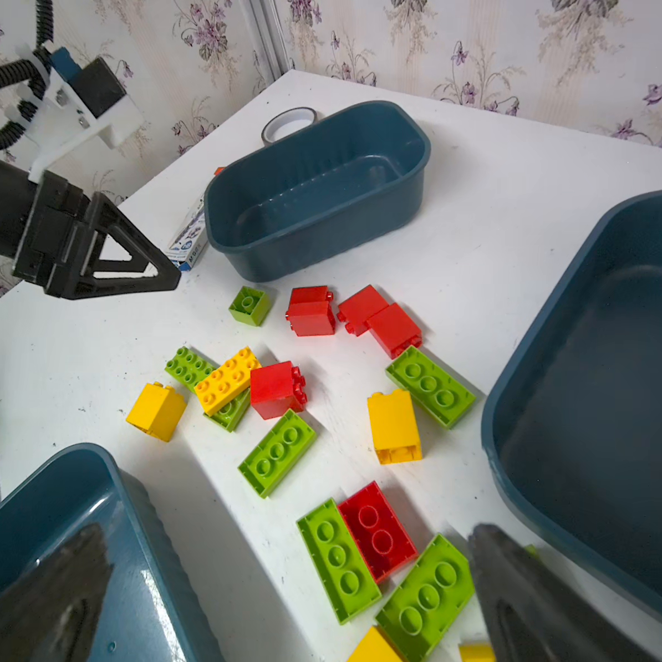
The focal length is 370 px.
In which horizontal direction in the image should the gripper be moved to increase its clearance from the yellow lego at pixel (157, 410)? Right.
Answer right or left: which side of the gripper is the yellow brick at pixel (228, 382) on in the image? Left.
